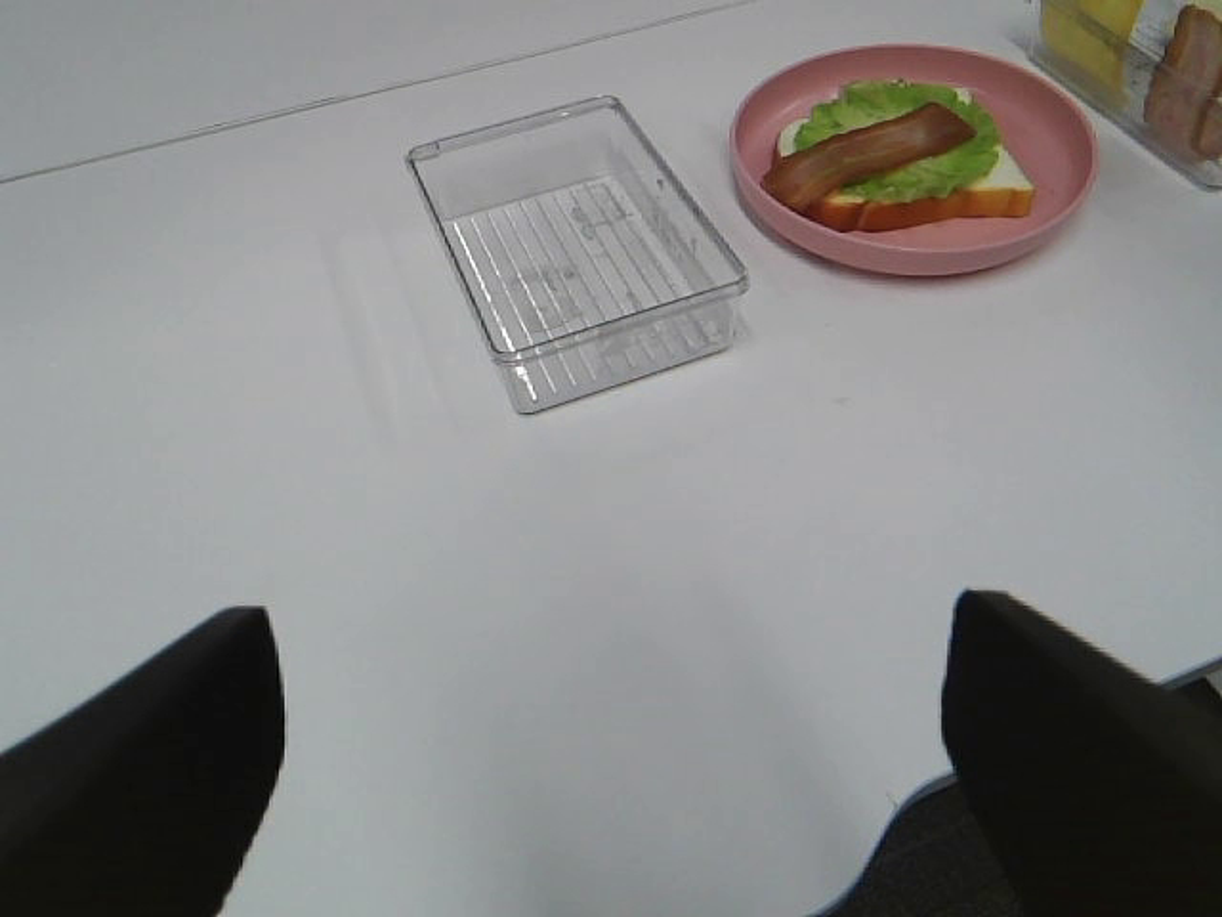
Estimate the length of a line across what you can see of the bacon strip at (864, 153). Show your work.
Actual span ≈ 12.2 cm
Edges: (770, 193), (955, 116)
Span in pixels = √((955 − 770)² + (193 − 116)²) = 200 px
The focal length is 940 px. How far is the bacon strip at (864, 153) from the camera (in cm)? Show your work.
Distance = focal length × actual span / span in pixels = 940 × 12.2 / 200 = 57.3 cm
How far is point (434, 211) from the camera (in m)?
0.527
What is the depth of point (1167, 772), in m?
0.078
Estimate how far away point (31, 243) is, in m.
0.594
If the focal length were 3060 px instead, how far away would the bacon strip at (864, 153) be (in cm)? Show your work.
Distance = focal length × actual span / span in pixels = 3060 × 12.2 / 200 = 186.7 cm
